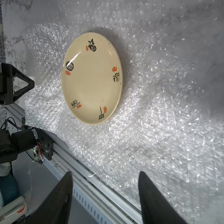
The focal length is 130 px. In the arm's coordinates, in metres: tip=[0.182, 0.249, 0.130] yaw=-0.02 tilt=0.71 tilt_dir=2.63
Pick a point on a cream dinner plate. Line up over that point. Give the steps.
Cream dinner plate: at (92, 77)
Where the gripper would land: (154, 134)
Offset right in the image ≈ -0.121 m
Offset up in the image ≈ 0.083 m
Image right, in the arm's axes = (cos(yaw), sin(yaw)) = (cos(-0.02), sin(-0.02)) = (1.000, -0.020)
Image up, in the arm's axes = (-sin(yaw), cos(yaw)) = (0.020, 1.000)
Move = offset right × image right + offset up × image up = -0.121 × (1.000, -0.020) + 0.083 × (0.020, 1.000) = (-0.119, 0.085) m
New position = tip + move = (0.182, 0.249) + (-0.119, 0.085) = (0.063, 0.334) m
Distance to move = √((-0.119)² + 0.085²) = 0.146 m
Lined up before moving (within 0.02 m)? 0.146 ≥ 0.02, so no
